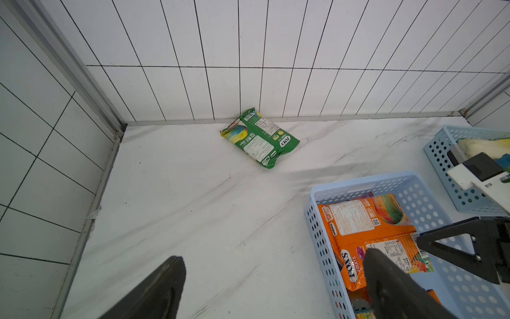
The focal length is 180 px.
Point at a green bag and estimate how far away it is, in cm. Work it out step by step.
Pixel: (252, 132)
Edges: (235, 120), (281, 154)
Size in the image = sqrt((281 - 235)**2 + (154 - 120)**2) = 57 px
Physical size ~ 15.6 cm
Depth = focal length * physical size / size in the image = 180 * 15.6 / 57 = 49.3 cm
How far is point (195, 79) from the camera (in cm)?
43.3
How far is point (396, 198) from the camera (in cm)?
43.0
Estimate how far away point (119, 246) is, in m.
0.32
